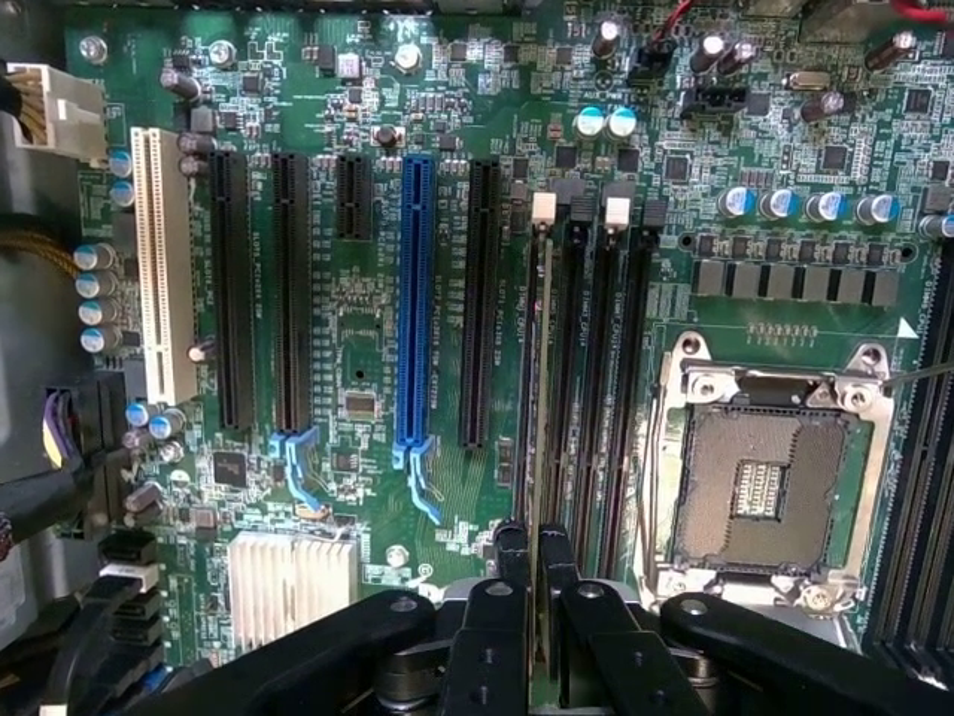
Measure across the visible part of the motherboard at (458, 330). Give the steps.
Actual size ≈ 27.2 cm
Endpoints: (82, 336), (932, 323)
Size in the image = √((932 - 82)² + (336 - 323)²) = 850 px
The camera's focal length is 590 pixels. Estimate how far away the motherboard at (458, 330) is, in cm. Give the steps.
Distance = focal length · actual size / size in the image = 590 · 27.2 / 850 = 18.9 cm
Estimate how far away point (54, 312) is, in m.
0.191
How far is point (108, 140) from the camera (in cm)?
18.8
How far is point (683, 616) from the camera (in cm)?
9.8
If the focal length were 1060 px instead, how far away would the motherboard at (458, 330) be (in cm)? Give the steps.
Distance = focal length · actual size / size in the image = 1060 · 27.2 / 850 = 33.9 cm
